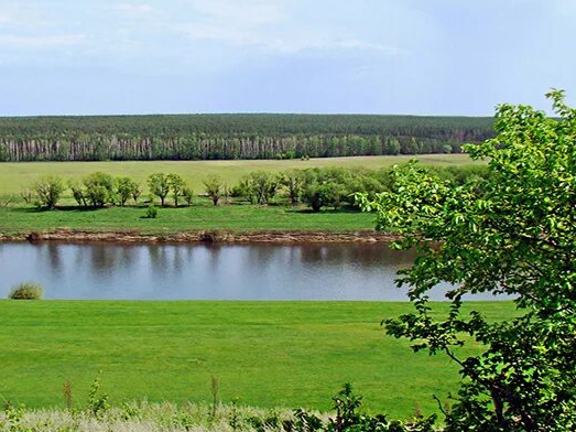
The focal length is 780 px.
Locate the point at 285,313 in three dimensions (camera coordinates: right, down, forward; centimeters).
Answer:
(-9, 344, 2746)

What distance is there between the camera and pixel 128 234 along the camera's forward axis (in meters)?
70.1

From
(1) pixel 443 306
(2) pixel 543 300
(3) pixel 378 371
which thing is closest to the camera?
(2) pixel 543 300

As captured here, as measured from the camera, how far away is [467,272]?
934cm

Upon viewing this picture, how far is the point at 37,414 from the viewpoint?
10022 millimetres

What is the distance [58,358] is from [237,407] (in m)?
6.69

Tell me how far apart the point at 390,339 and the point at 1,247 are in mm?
49051

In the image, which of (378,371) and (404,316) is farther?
(378,371)

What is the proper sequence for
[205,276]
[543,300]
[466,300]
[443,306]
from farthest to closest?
[205,276] > [466,300] > [443,306] > [543,300]

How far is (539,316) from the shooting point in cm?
857

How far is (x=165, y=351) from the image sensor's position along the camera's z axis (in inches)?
805

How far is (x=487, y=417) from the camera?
10375mm

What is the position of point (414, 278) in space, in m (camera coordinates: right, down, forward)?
(1.49, 0.75, 9.47)

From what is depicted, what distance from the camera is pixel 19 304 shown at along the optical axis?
28.1 metres

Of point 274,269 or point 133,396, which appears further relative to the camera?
point 274,269

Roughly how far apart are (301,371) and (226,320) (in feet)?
23.8

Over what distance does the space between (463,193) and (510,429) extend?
2.76 m

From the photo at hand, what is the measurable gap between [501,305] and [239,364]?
46.9 ft

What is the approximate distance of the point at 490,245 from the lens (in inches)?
361

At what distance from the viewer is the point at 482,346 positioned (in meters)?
22.7

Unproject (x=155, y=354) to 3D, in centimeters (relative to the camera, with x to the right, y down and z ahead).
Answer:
(-346, 363, 2008)

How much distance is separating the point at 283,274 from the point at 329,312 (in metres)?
22.3
